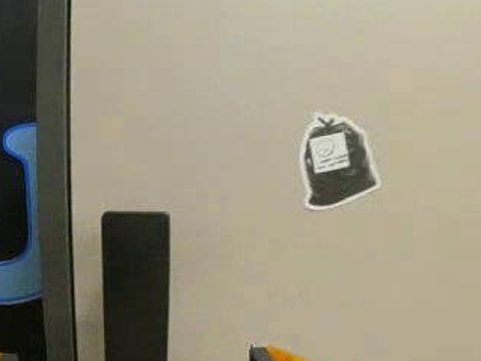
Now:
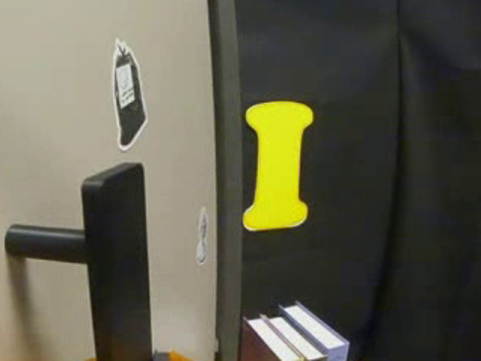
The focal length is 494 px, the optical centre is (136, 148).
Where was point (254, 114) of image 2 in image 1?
hidden
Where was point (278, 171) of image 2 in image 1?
hidden
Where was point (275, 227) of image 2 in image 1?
hidden
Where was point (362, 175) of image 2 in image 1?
out of view
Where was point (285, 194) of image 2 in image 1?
hidden
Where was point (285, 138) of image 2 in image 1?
hidden
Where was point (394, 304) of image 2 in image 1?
out of view
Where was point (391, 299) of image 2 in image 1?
out of view
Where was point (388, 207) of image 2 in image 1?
out of view
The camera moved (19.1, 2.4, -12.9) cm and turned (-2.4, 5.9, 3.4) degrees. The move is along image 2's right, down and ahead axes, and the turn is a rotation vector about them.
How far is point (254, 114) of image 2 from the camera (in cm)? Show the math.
In image 1: hidden, so can't triangulate
Depth by eye: about 98.4 cm
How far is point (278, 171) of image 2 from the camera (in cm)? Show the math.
In image 1: hidden, so can't triangulate
Depth by eye: about 101.0 cm
